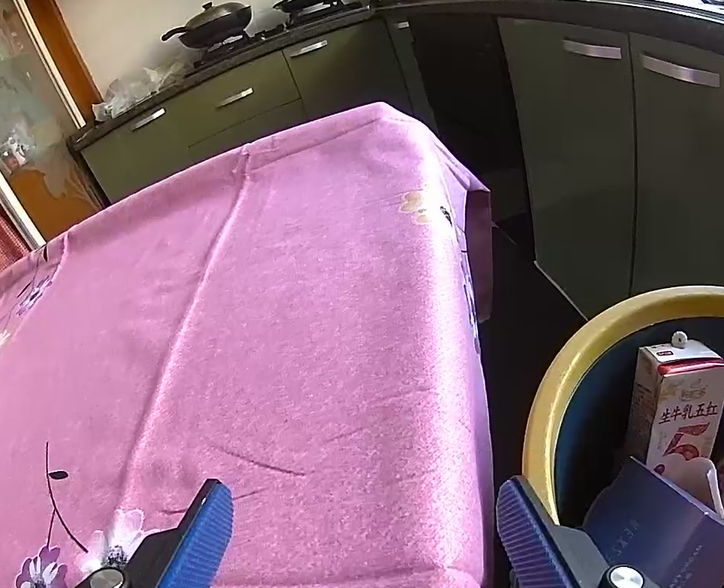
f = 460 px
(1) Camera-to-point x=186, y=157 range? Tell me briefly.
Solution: The photo places point x=186, y=157 at a depth of 169.1 cm.
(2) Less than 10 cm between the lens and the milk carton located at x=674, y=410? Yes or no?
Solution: no
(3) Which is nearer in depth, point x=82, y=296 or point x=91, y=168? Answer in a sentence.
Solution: Between point x=82, y=296 and point x=91, y=168, the one more in the foreground is point x=82, y=296.
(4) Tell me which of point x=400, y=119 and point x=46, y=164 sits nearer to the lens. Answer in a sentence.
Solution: Looking at point x=400, y=119 and point x=46, y=164, the camera sits closer to point x=400, y=119.
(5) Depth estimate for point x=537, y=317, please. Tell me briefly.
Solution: The z-distance from the camera to point x=537, y=317 is 108.9 cm.
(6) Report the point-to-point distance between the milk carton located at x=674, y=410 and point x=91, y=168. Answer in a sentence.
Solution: Taking depth into account, the milk carton located at x=674, y=410 and point x=91, y=168 are 196.1 cm apart.
